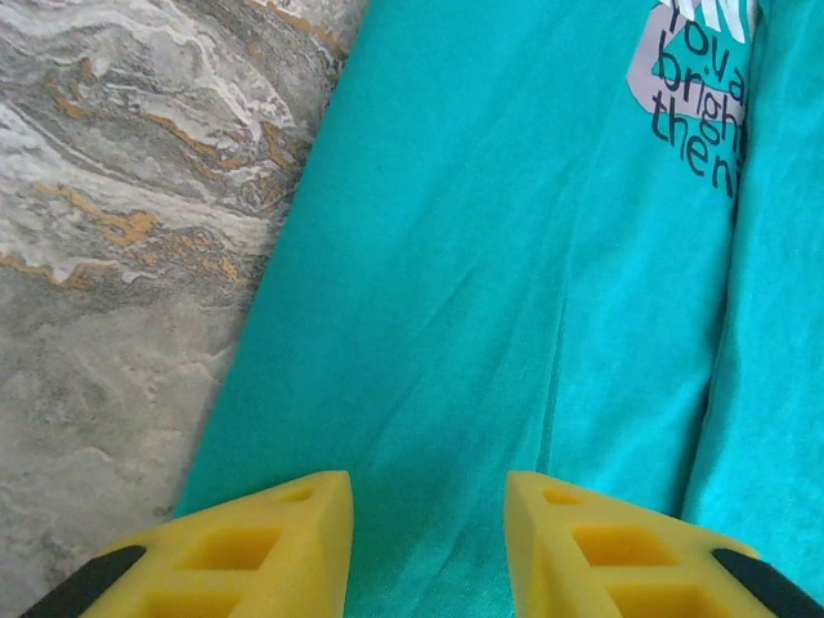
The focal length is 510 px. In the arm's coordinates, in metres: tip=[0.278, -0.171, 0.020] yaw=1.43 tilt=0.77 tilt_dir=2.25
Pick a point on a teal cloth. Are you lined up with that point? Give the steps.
Teal cloth: at (491, 299)
Spot straight below the gripper: (394, 486)
Offset right in the image ≈ 0.025 m
Offset up in the image ≈ 0.040 m
Image right, in the arm's axes = (cos(yaw), sin(yaw)) = (cos(1.43), sin(1.43)) = (0.140, 0.990)
Image up, in the arm's axes = (-sin(yaw), cos(yaw)) = (-0.990, 0.140)
Move = offset right × image right + offset up × image up = 0.025 × (0.140, 0.990) + 0.040 × (-0.990, 0.140) = (-0.036, 0.030) m
Goal = tip + move = (0.278, -0.171) + (-0.036, 0.030) = (0.242, -0.141) m
Distance to move = √((-0.036)² + 0.030²) = 0.047 m
Lined up (within 0.02 m)? 0.047 ≥ 0.02, so no
